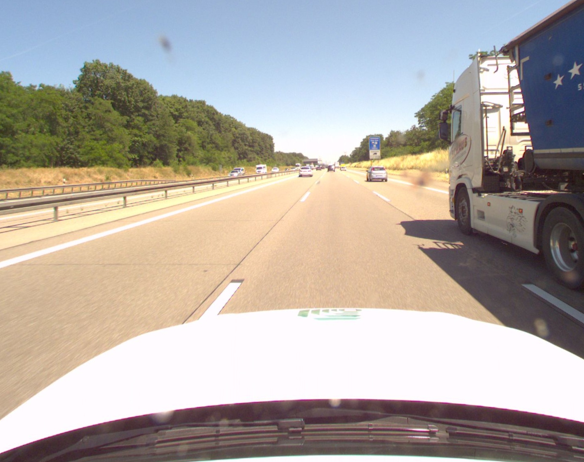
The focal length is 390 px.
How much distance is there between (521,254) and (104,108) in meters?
71.8

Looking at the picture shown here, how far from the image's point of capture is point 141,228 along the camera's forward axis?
1054 centimetres

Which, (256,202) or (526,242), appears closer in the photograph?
(526,242)

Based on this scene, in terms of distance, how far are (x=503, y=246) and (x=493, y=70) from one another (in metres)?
3.19

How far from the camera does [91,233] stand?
32.9 feet

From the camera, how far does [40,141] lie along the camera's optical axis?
4764 cm

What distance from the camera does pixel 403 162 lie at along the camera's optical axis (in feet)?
228

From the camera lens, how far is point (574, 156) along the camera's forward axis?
4338 mm

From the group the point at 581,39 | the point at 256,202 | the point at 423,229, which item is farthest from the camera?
the point at 256,202

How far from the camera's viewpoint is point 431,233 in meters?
8.59

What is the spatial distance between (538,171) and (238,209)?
33.3 feet

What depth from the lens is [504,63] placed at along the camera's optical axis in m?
6.27

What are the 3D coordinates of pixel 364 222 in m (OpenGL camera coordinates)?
(1.99, 0.26, -10.66)

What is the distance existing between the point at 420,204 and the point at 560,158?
1017 centimetres

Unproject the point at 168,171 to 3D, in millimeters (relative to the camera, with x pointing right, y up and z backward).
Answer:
(-22109, 10808, -72872)

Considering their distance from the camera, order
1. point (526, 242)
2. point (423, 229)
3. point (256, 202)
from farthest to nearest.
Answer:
1. point (256, 202)
2. point (423, 229)
3. point (526, 242)

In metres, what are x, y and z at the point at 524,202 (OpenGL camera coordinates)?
(3.44, 0.41, -5.57)

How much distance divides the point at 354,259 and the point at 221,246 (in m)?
2.80

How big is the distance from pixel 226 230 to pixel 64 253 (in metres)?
3.35

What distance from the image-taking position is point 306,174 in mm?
53006

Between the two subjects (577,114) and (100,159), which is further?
(100,159)

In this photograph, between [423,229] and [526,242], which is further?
[423,229]

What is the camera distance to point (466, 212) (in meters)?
8.42
